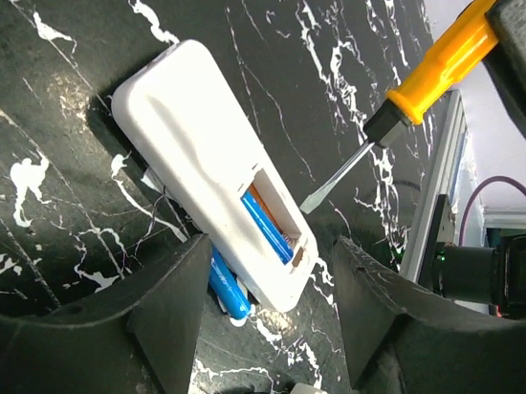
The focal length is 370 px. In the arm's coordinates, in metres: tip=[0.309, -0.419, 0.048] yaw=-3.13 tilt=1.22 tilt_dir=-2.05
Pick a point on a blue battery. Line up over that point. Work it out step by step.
Blue battery: pixel (269, 229)
Going straight down, the gripper lands at: (241, 243)
Gap right in the image ≈ 0.018 m
Gap up in the image ≈ 0.006 m
Image right, in the arm's axes = (cos(yaw), sin(yaw)) = (cos(-3.13), sin(-3.13)) = (-1.000, -0.012)
Image up, in the arm's axes = (-sin(yaw), cos(yaw)) = (0.012, -1.000)
Move = gap right · image right + gap up · image up = 0.018 · (-1.000, -0.012) + 0.006 · (0.012, -1.000) = (-0.018, -0.006) m
Target = tip + move = (0.309, -0.419) + (-0.018, -0.006) = (0.291, -0.425) m
Distance to move = √((-0.018)² + (-0.006)²) = 0.019 m
Lined up already (within 0.02 m)? 0.019 < 0.02, so yes
